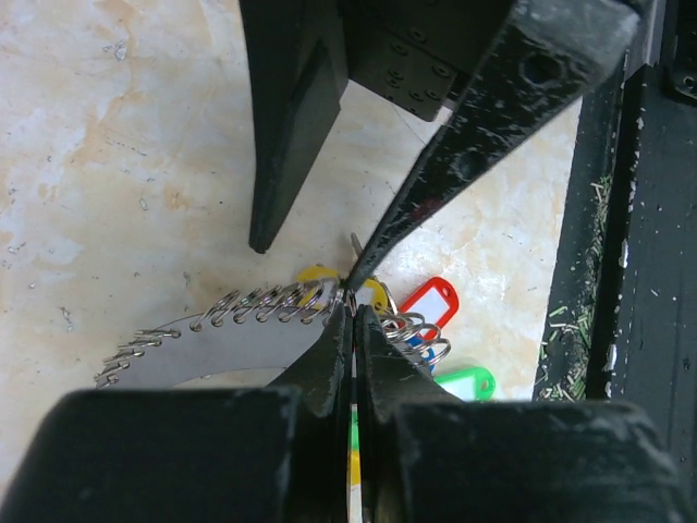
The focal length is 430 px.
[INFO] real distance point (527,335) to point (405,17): 17.7 cm.
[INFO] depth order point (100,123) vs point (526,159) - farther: Point (526,159).
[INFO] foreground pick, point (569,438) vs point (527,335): Point (569,438).
